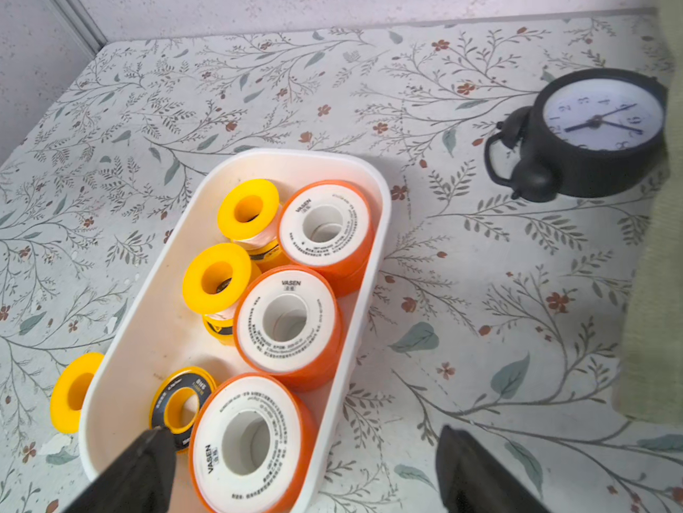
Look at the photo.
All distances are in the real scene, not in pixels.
Between the spot at (516, 104) and the spot at (301, 367), the distance is 301 mm.
Between the spot at (581, 270) and the spot at (212, 459), the distance is 269 mm.
Between the spot at (546, 403) and the spot at (670, 328), the distance is 89 mm.
From the lens, the spot at (670, 328) is about 164 mm away.
From the camera's viewpoint, the closer of the spot at (212, 459) and the spot at (516, 104) is the spot at (212, 459).
From the viewpoint of this photo, the spot at (301, 367) is 215 mm away.
